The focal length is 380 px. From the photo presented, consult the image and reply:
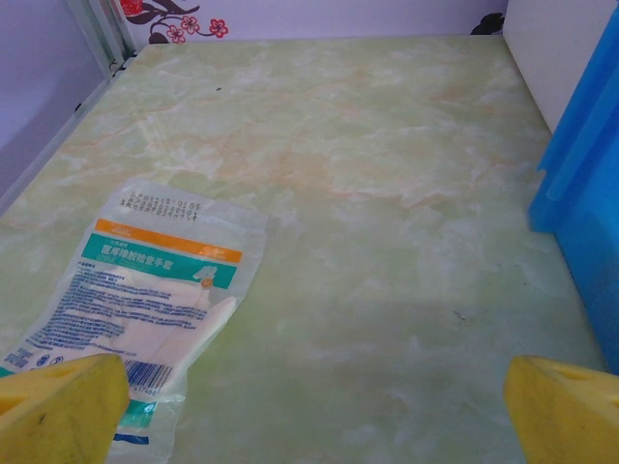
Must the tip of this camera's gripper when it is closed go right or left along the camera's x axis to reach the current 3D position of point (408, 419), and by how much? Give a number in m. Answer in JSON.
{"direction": "right", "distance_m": 0.037}

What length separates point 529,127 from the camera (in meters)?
0.258

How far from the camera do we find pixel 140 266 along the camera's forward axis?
0.192 metres

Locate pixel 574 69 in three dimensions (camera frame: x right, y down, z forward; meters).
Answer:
(0.154, -0.094, 0.218)

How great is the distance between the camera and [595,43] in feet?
0.647

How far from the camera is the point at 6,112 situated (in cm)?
31.6

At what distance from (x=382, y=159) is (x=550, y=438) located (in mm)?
192

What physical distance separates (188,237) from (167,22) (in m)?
0.331

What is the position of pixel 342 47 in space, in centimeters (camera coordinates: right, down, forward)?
(3.1, -17.2, 35.4)

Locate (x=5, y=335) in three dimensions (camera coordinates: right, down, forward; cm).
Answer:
(-14.6, 5.0, 18.1)

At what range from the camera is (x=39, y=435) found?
66 mm

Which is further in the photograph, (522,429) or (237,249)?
(237,249)

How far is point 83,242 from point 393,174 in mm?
180

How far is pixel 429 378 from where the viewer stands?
0.155m

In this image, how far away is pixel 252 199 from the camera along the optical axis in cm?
22.9

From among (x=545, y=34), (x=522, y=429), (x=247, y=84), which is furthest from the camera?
(x=247, y=84)

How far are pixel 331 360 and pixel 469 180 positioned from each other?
139mm

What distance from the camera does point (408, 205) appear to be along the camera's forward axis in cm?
21.8

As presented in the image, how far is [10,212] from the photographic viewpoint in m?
0.237

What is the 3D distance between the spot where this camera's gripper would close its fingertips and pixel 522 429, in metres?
0.051

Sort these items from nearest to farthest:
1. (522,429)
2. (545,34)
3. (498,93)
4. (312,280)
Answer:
(522,429) → (312,280) → (545,34) → (498,93)

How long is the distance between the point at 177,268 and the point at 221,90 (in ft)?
0.615

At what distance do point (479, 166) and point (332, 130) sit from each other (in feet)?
0.333

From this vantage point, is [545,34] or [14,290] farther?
[545,34]

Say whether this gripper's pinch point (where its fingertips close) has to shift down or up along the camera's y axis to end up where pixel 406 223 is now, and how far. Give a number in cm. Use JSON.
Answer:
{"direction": "up", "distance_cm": 3.4}

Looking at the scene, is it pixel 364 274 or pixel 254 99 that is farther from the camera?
pixel 254 99

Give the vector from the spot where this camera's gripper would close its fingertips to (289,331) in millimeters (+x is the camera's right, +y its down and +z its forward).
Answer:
(-10, 15, 78)
